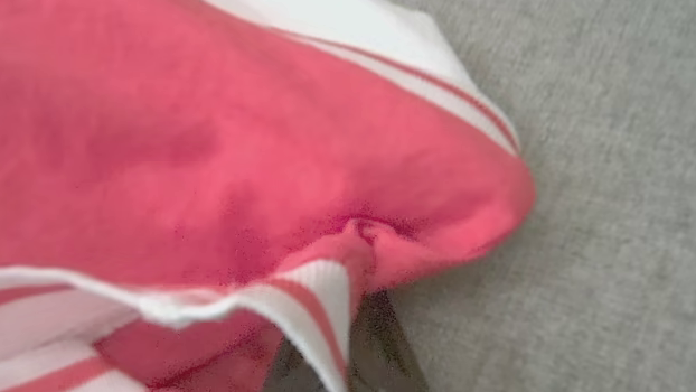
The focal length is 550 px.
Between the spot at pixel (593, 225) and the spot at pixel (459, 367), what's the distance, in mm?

Approx. 37 mm

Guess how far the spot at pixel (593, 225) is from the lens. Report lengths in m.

Approx. 0.10 m

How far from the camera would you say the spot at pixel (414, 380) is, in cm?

Approx. 8 cm

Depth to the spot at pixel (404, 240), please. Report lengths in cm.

Approx. 10 cm

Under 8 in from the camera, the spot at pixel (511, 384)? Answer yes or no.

Yes

